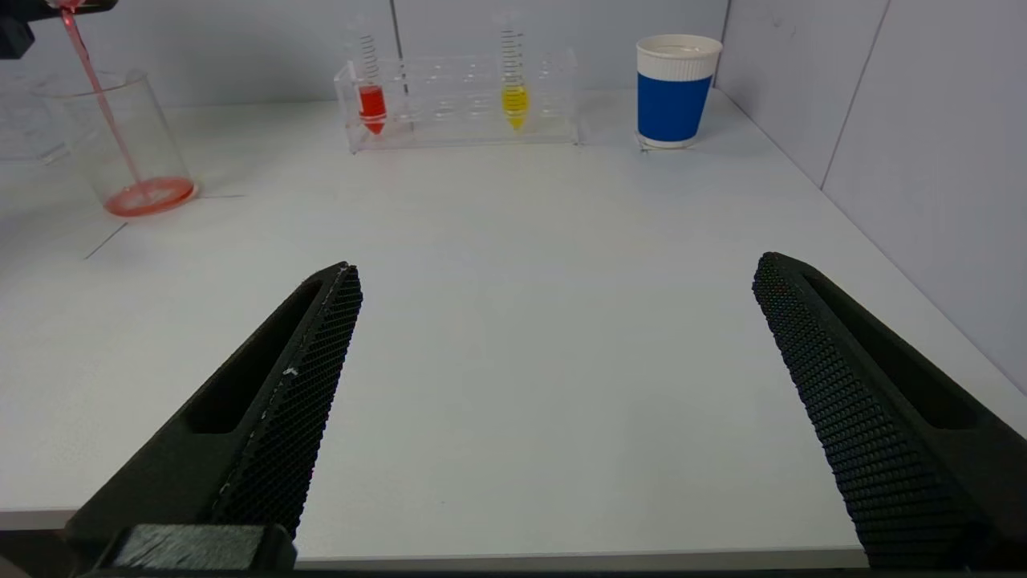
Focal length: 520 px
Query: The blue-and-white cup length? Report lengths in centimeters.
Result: about 11.1 cm
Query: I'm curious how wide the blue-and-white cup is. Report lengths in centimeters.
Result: about 6.4 cm
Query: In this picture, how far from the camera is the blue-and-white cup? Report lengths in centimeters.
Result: about 45.5 cm
